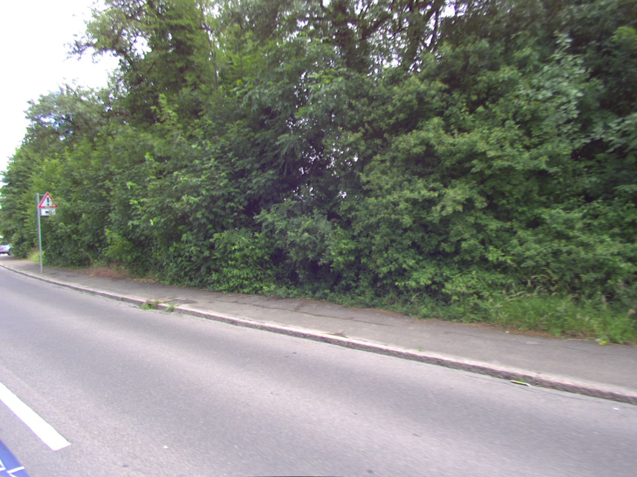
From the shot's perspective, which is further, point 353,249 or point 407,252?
point 353,249

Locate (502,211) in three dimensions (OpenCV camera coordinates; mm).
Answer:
(3176, -453, 7062)

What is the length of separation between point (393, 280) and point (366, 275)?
1034 millimetres

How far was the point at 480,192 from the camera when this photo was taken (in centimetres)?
667

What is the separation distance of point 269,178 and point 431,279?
15.0 feet

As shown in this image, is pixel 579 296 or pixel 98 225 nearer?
pixel 579 296

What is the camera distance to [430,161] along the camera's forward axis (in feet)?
25.1

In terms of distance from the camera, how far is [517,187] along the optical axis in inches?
265

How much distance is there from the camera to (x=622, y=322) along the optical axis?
5.50 m

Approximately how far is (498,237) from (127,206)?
36.0ft

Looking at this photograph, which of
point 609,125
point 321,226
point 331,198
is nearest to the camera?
point 609,125

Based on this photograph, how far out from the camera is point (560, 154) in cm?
665

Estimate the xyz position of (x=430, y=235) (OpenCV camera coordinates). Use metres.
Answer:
(2.07, -0.06, 7.46)

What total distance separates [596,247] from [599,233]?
19 cm

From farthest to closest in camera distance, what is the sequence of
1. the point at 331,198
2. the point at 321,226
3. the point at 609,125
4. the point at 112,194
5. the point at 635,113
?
the point at 112,194 > the point at 331,198 > the point at 321,226 > the point at 635,113 > the point at 609,125

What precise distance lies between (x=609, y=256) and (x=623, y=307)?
27.4 inches

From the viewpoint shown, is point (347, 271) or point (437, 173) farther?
point (347, 271)

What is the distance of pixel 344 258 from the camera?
26.0 ft

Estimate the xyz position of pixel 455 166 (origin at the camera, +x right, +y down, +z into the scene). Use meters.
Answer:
(2.48, -1.27, 7.34)

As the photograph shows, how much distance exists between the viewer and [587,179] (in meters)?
6.43

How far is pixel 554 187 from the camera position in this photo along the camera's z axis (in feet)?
22.1

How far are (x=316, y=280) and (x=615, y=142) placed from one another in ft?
20.2

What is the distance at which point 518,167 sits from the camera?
22.2 ft
